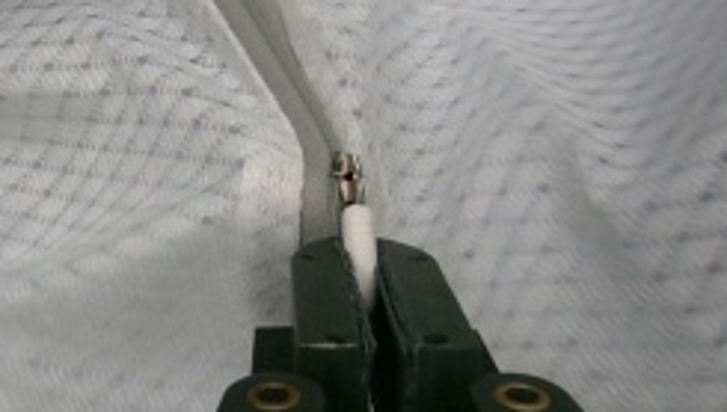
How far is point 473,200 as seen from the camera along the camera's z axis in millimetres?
148

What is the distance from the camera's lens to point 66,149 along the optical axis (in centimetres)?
12.3

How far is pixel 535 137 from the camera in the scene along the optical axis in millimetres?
156

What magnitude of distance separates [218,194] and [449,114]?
70mm

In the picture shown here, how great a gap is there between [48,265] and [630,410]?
118 millimetres

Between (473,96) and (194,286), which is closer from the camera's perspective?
(194,286)

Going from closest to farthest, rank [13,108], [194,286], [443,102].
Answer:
[194,286] → [13,108] → [443,102]

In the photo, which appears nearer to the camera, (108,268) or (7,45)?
(108,268)

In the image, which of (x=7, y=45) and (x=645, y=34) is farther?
(x=645, y=34)

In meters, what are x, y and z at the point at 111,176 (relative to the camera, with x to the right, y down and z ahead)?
(-0.047, -0.006, 0.118)

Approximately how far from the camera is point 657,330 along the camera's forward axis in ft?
0.46

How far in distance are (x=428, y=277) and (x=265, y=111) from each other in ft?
0.15

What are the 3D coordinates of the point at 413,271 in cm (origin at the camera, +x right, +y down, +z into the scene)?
(0.7, 0.9, 8.9)

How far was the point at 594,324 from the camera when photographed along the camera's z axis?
0.463ft

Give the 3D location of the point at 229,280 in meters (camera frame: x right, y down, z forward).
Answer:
(-0.023, 0.013, 0.108)

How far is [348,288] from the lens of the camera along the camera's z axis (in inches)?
3.22

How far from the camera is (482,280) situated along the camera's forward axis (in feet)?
0.46

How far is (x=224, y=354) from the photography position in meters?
0.11

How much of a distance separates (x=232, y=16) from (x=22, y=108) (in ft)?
0.17

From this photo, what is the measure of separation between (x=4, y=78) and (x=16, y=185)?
0.102 ft

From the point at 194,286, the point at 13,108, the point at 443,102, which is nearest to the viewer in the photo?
the point at 194,286

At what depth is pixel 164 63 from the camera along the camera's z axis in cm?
11.6
